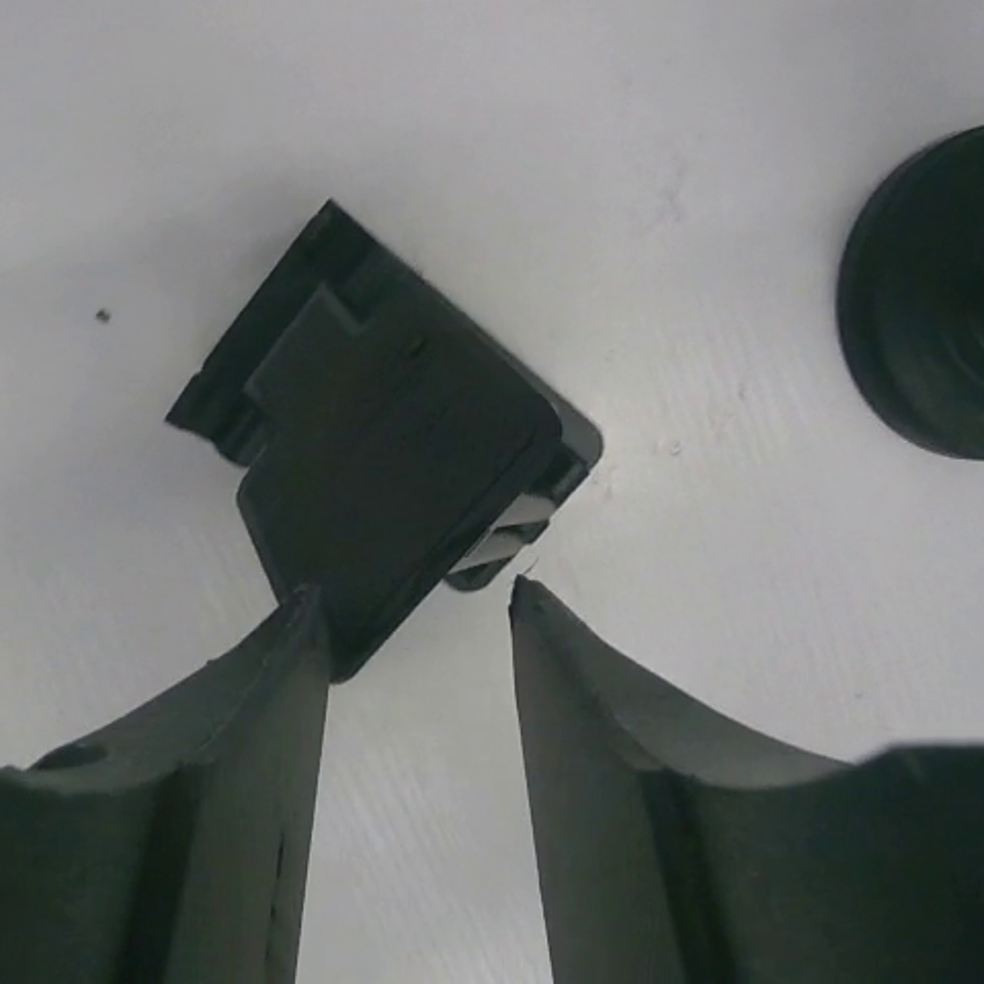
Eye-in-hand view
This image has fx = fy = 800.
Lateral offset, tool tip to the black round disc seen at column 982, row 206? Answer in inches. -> 7.2 in to the right.
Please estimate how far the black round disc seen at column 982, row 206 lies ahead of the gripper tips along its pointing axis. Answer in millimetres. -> Approximately 157 mm.
